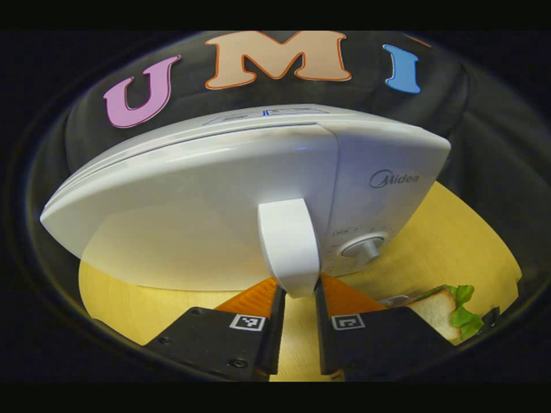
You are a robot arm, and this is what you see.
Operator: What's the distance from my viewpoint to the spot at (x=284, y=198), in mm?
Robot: ~95mm
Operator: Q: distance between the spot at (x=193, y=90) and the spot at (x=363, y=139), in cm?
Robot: ~45.5cm
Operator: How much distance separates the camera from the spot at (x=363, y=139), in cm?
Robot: ~7.3cm
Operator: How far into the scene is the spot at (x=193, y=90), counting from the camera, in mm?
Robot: ~328mm
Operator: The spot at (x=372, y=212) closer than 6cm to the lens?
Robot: no
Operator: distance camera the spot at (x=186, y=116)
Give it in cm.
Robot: ~37.6cm
